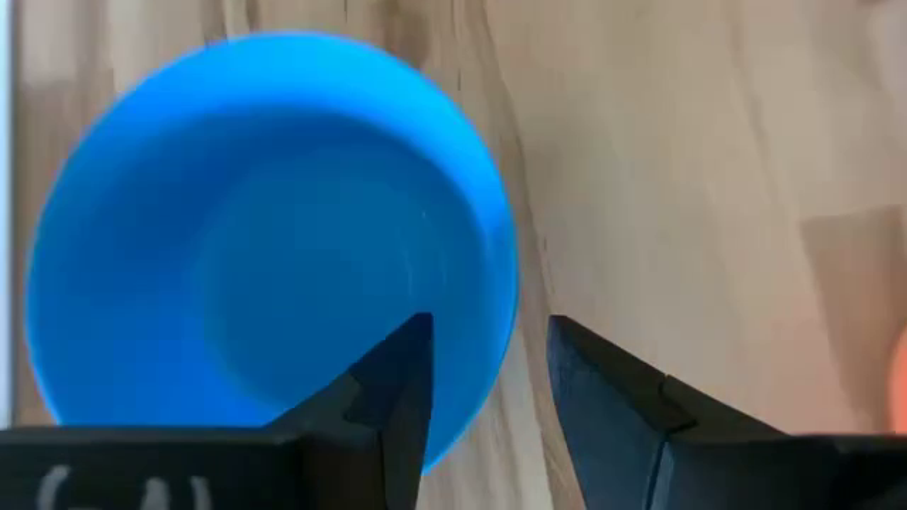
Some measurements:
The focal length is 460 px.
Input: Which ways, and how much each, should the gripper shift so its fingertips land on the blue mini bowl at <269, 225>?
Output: Left: 6.9 centimeters; up: 1.6 centimeters; forward: 4.2 centimeters.
